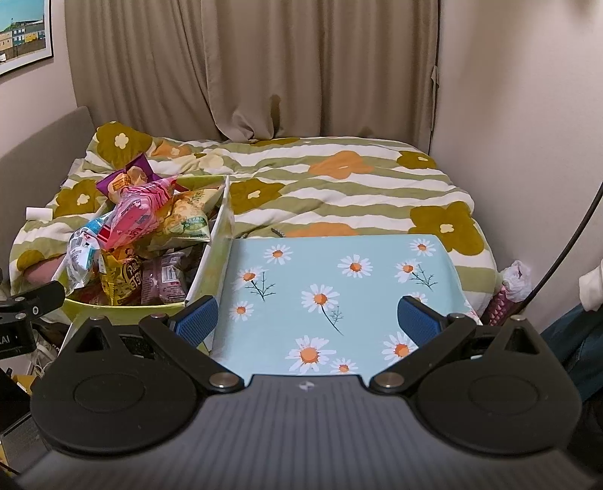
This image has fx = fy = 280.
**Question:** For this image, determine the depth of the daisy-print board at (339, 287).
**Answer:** ~45.7 centimeters.

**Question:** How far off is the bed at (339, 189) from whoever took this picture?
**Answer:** ~103.9 centimeters.

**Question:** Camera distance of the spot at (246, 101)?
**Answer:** ~135.8 centimeters.

